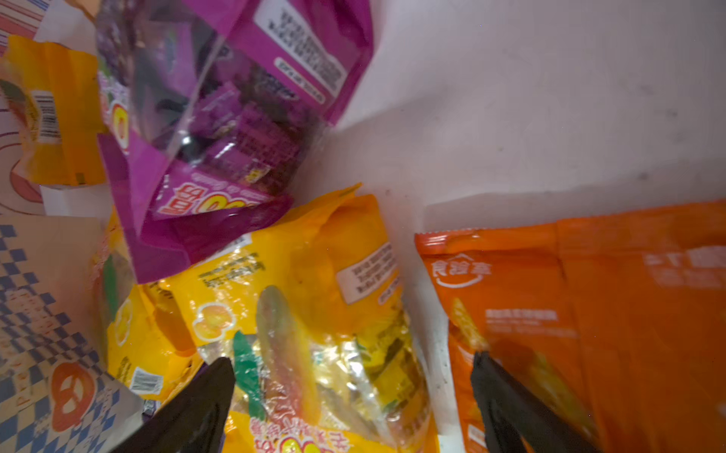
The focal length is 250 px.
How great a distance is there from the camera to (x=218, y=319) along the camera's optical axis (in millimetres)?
145

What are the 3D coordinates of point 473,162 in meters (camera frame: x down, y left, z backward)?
(-0.029, -0.061, -0.123)

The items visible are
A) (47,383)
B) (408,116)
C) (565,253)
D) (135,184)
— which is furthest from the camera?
(47,383)

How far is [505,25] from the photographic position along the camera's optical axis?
0.110 meters

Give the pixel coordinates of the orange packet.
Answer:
(589, 313)

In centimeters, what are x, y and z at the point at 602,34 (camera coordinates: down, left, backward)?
(-6.9, -9.7, -9.7)

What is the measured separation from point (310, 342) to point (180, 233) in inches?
3.80

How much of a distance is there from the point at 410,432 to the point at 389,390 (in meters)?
0.020

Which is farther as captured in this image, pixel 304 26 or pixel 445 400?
pixel 445 400

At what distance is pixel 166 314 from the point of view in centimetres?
19.0

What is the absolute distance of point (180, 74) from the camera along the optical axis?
0.335ft

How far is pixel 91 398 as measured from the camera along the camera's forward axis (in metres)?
0.254

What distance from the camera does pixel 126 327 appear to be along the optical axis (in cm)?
20.2

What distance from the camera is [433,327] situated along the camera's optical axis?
14.9cm

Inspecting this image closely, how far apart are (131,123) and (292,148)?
0.071 m

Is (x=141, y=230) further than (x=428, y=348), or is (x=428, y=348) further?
(x=428, y=348)

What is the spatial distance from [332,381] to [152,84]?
0.145 metres

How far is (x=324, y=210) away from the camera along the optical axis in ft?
0.357
